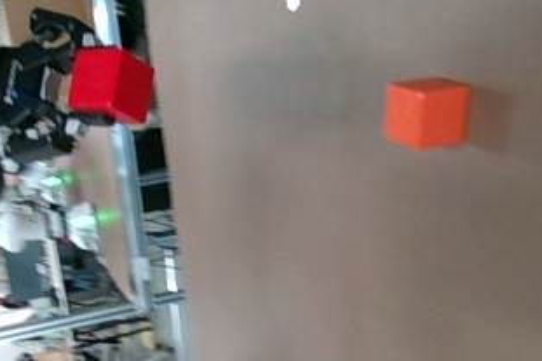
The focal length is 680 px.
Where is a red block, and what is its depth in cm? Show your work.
Location: (114, 81)
Edges: (73, 74), (153, 93)
Apparent size = √((153 - 73)² + (93 - 74)²) = 82 px
Actual size ≈ 6.8 cm
Distance = focal length · actual size / apparent size = 680 · 6.8 / 82 = 56.4 cm
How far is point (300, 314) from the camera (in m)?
1.001
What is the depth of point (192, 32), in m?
1.210
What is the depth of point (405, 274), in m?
0.716
